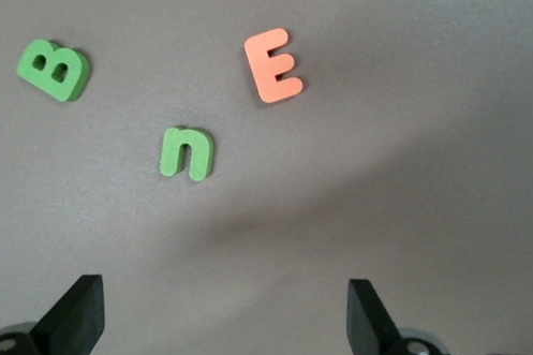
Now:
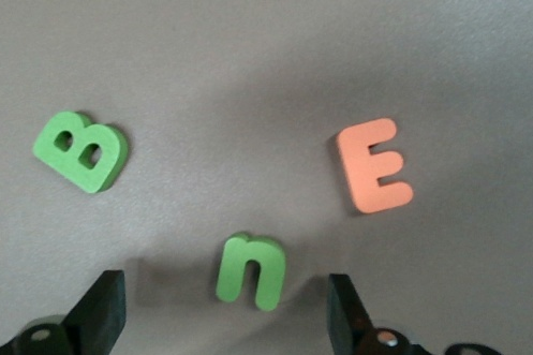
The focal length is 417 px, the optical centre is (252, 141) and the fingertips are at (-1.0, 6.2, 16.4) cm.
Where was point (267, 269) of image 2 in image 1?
[196, 149]
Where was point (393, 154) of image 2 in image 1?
[286, 56]
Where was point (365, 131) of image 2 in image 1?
[263, 39]
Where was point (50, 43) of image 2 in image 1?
out of view
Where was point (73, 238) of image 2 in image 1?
[52, 136]
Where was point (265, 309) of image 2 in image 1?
[196, 179]
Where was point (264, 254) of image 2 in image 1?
[193, 139]
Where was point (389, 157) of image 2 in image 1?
[284, 58]
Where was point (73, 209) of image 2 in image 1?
[50, 114]
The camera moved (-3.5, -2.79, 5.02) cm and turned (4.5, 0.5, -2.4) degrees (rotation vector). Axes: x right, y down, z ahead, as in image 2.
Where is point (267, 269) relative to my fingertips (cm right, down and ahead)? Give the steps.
Same point in image 1: (196, 149)
Lens distortion: small
With the camera's turn undone = (196, 149) rotated by (-4.5, -0.5, 2.4) degrees = (191, 179)
Shift in y = 179 − 269 = -90 px
Pixels from centre = 179 − 141 = 38 px
Depth = (focal length × move down − pixels from centre × move ahead) / shift = (417 × (-2.79) − 38 × 5.02) / (-90) = (-1163.43 − 190.76) / (-90) = -1354.19 / (-90) = 15.0 cm
Right of the camera = (x − centre x) × depth / focal length = (267 − 252) × 15.0 / 417 = 0.5 cm
Down from the camera = (y − centre y) × depth / focal length = (269 − 141) × 15.0 / 417 = 4.6 cm
From the fingertips = (right, down, depth) − fingertips = (0.5, 4.6, 15.0) − (-1.0, 6.2, 16.4) = (1.5, -1.6, -1.4) cm
Would closing now pinch that exact spot? maybe
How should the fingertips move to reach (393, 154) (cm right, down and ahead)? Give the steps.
Same point in image 1: (286, 56)
Lens distortion: small
With the camera's turn undone = (286, 56) rotated by (-4.5, -0.5, 2.4) degrees = (285, 91)
Shift in x = 285 − 393 = -108 px
Pixels from centre = 285 − 252 = 33 px
Depth = (focal length × move right − pixels from centre × move ahead) / shift = (417 × (-3.5) − 33 × 5.02) / (-108) = (-1459.5 − 165.66) / (-108) = -1625.16 / (-108) = 15.0 cm
Right of the camera = (x − centre x) × depth / focal length = (393 − 252) × 15.0 / 417 = 5.1 cm
Down from the camera = (y − centre y) × depth / focal length = (154 − 141) × 15.0 / 417 = 0.5 cm
From the fingertips = (right, down, depth) − fingertips = (5.1, 0.5, 15.0) − (-1.0, 6.2, 16.4) = (6.1, -5.7, -1.4) cm
Would closing now pinch that exact spot? no
